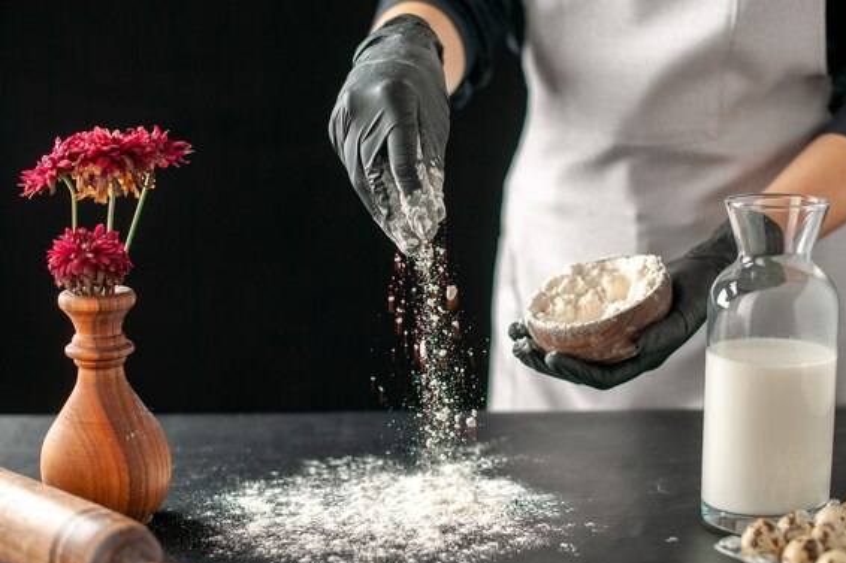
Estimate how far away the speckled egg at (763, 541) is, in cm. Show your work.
Edges: (740, 542), (785, 542)
Physical size ≈ 3.9 cm
Size in the image = 785 - 740 = 45 px
Focal length ≈ 1210 px
Depth = focal length * physical size / size in the image = 1210 * 3.9 / 45 = 104.9 cm
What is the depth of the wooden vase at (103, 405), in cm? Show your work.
Edges: (127, 286), (101, 506)
Physical size ≈ 21.8 cm
Size in the image = sqrt((127 - 101)^2 + (506 - 286)^2) = 222 px
Depth = focal length * physical size / size in the image = 1210 * 21.8 / 222 = 118.8 cm
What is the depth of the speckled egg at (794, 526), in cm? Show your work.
Edges: (779, 530), (811, 517)
Physical size ≈ 3.1 cm
Size in the image = sqrt((811 - 779)^2 + (530 - 517)^2) = 35 px
Depth = focal length * physical size / size in the image = 1210 * 3.1 / 35 = 107.2 cm
